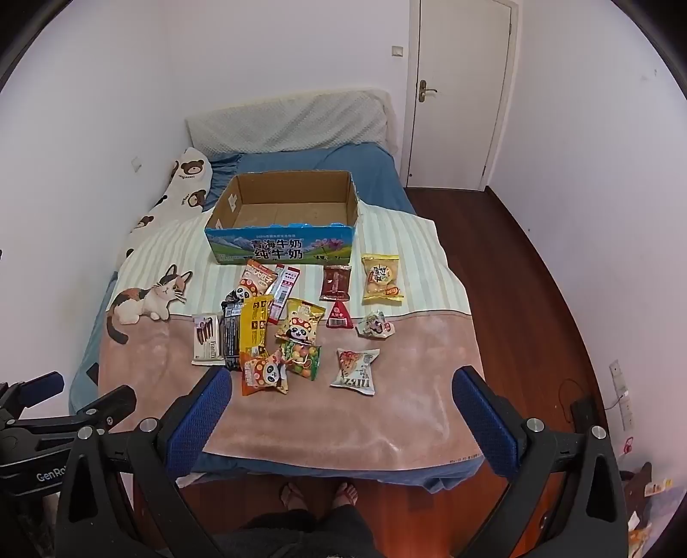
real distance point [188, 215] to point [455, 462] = 60.9 inches
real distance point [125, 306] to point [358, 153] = 65.5 inches
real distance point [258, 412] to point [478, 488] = 34.0 inches
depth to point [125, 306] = 16.7 inches
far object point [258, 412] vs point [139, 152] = Point [139, 152]
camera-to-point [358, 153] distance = 64.9 inches
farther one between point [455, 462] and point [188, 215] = Point [188, 215]
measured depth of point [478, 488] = 25.0 inches
